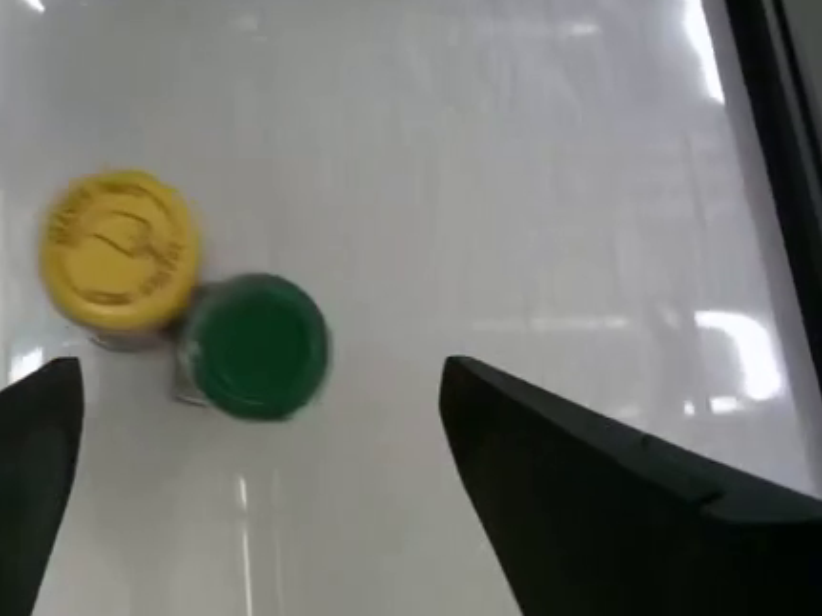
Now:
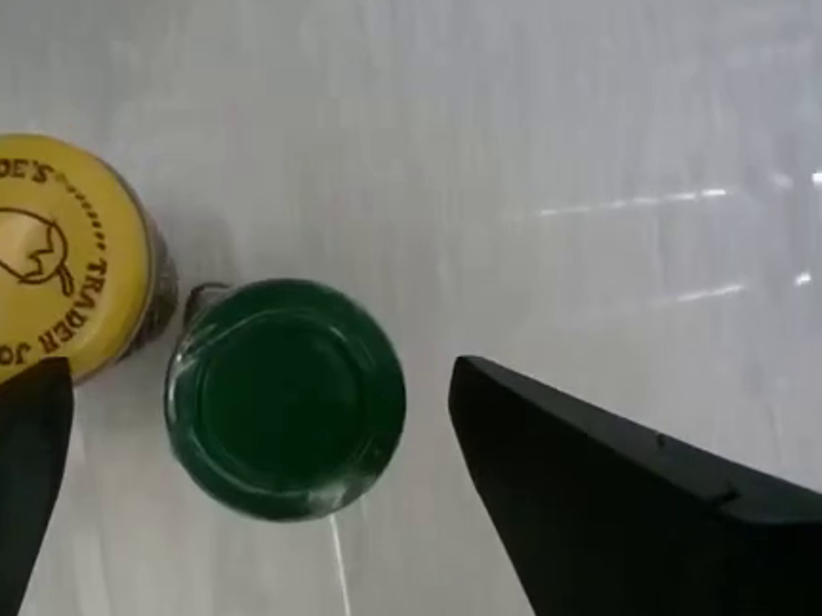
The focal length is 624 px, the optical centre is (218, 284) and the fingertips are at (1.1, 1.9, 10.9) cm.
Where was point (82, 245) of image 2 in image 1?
[165, 235]
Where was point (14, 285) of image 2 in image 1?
[121, 257]
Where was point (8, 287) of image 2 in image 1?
[117, 258]
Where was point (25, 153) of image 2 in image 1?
[133, 180]
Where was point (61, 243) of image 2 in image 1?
[151, 234]
